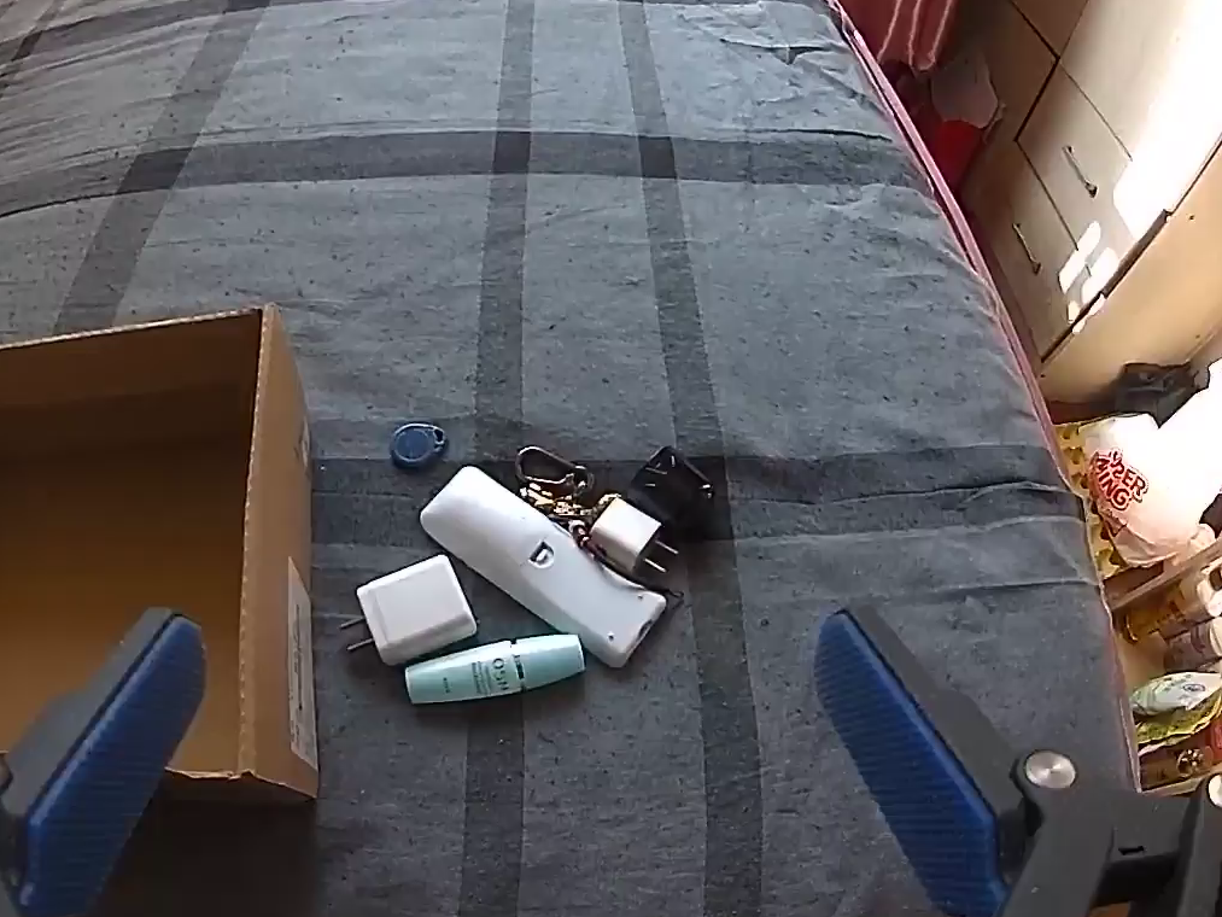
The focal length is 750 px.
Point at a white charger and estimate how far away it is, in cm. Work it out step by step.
Location: (415, 606)
Endpoints: (368, 630), (463, 592)
Apparent size = sqrt((463 - 368)^2 + (630 - 592)^2) = 102 px
Real size: about 5.2 cm
Distance = focal length * real size / apparent size = 750 * 5.2 / 102 = 38.2 cm
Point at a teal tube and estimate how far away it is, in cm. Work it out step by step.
Location: (493, 671)
Endpoints: (406, 685), (583, 654)
Apparent size = sqrt((583 - 406)^2 + (685 - 654)^2) = 180 px
Real size: about 8.8 cm
Distance = focal length * real size / apparent size = 750 * 8.8 / 180 = 36.7 cm
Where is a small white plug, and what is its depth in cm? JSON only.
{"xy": [627, 533], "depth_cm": 38.3}
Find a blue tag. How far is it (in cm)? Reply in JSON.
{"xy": [415, 439], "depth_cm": 42.9}
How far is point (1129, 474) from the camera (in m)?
0.896
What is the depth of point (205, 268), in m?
0.507
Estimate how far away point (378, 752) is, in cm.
33.5
